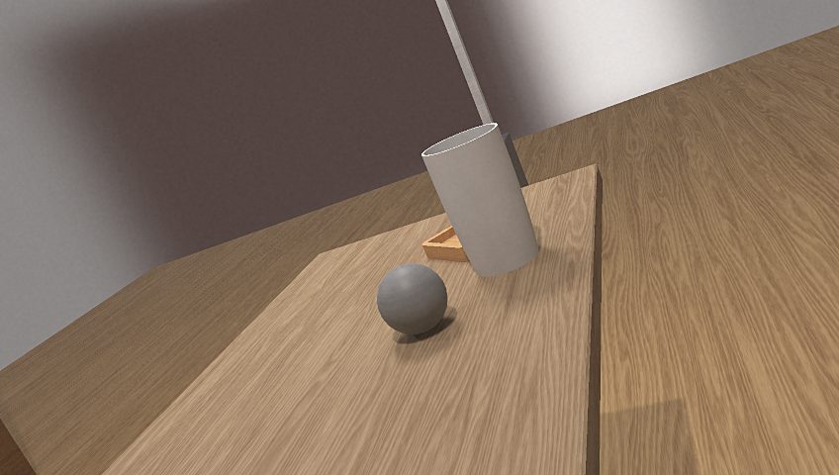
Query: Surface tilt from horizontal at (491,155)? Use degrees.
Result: 90°
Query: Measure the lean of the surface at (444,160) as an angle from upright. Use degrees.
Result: 0°
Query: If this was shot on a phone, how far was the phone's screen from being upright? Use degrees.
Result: 15°
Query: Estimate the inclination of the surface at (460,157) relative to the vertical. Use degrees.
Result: 0°
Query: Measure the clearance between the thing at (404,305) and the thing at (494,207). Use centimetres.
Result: 7 centimetres
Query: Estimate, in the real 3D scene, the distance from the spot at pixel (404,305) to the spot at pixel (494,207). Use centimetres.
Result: 16 centimetres
